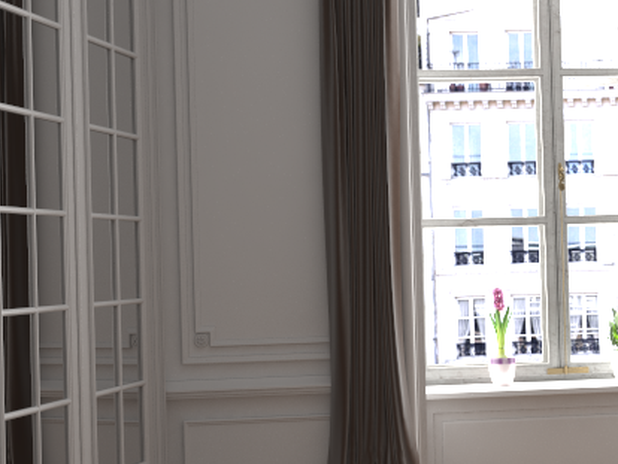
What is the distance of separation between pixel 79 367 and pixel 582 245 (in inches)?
207

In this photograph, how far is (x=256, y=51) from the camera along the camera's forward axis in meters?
5.77

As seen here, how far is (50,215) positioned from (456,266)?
5.04 meters

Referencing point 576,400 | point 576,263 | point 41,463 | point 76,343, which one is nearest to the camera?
point 41,463

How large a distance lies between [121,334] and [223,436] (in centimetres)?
74

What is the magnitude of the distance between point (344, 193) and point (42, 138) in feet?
4.87

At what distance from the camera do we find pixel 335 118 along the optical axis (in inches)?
223

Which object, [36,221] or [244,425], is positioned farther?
[244,425]

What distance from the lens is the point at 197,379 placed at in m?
5.73

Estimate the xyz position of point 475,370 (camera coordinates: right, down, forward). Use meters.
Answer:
(0.81, 0.68, 6.41)

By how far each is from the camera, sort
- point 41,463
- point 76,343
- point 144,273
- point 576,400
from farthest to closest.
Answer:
point 576,400 → point 144,273 → point 76,343 → point 41,463

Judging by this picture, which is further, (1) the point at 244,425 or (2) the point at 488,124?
(2) the point at 488,124

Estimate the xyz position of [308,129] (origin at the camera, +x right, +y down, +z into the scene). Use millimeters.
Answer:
(0, -448, 5768)

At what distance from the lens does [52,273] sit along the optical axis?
15.4 feet

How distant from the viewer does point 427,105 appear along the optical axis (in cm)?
933

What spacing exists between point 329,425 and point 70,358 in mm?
1379

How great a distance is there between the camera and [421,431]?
5.73 meters

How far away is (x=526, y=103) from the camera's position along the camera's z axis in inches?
368

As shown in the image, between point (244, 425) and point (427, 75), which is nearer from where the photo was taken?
point (244, 425)

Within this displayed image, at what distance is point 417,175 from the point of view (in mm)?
5764

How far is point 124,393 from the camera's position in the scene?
528cm

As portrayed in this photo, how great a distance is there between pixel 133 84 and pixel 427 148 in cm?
415

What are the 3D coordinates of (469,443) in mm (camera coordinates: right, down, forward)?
(746, 987, 6095)
